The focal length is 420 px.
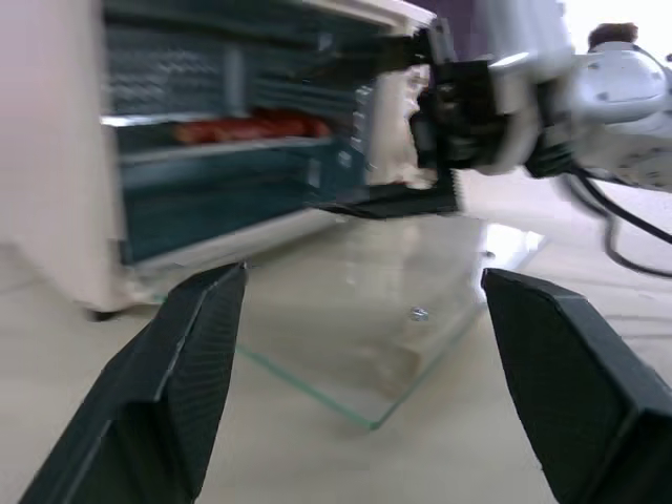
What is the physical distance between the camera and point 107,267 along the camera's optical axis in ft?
0.698

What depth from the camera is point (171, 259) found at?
229 millimetres

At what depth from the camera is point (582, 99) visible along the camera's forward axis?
0.734 ft

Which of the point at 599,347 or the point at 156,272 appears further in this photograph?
the point at 156,272

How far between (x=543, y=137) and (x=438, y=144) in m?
0.056

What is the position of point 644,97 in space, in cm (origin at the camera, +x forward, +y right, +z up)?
(22.1, 16.7, 8.5)

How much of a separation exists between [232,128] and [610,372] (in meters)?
0.318

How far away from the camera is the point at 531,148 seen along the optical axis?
9.00 inches

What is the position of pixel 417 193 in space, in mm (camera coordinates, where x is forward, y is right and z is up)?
(233, 46, 34)

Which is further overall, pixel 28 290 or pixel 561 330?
pixel 28 290

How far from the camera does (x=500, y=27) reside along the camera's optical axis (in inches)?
7.79

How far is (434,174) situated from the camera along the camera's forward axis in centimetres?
23.8

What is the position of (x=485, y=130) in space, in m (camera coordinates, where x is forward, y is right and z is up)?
(0.221, 0.081, 0.066)

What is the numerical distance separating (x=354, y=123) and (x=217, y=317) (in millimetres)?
359

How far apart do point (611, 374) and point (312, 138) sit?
0.349 meters

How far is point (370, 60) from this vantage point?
0.806ft

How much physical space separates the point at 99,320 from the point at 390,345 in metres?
0.166

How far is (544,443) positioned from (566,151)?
204mm

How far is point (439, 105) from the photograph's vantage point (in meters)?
0.224

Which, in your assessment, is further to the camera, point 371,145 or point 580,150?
point 371,145

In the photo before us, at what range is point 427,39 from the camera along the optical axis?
0.737 feet

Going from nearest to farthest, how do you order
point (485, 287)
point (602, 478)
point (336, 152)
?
point (602, 478), point (485, 287), point (336, 152)

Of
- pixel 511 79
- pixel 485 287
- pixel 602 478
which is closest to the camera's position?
pixel 602 478
